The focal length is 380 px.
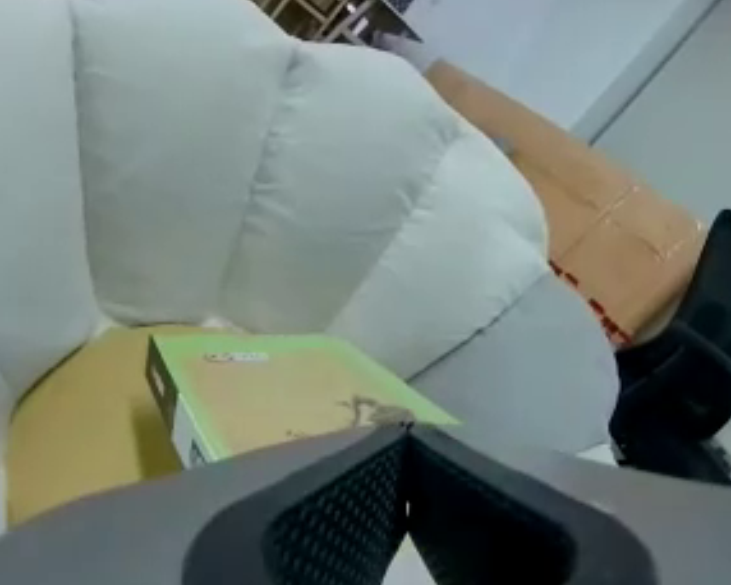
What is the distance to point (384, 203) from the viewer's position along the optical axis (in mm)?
384

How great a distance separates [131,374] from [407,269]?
0.886 ft

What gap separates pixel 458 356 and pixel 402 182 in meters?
0.20

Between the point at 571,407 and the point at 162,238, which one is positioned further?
the point at 571,407

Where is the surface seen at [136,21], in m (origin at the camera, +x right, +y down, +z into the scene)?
(-0.178, -0.198, 0.229)

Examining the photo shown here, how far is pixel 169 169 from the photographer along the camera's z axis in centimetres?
27.9

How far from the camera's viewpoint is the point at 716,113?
42.88 inches

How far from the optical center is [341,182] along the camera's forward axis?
362 millimetres

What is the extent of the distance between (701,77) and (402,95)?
1740 mm

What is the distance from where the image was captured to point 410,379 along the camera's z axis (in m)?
0.43

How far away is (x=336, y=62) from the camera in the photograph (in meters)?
0.35

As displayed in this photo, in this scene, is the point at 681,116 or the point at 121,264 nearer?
the point at 121,264

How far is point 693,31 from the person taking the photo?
1.18 metres

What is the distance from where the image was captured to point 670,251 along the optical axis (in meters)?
1.00

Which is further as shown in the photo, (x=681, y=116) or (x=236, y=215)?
(x=681, y=116)

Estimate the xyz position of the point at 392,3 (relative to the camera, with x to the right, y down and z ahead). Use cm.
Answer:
(13.5, -174.1, 194.5)

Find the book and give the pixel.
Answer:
(267, 389)

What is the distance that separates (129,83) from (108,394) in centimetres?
22.2
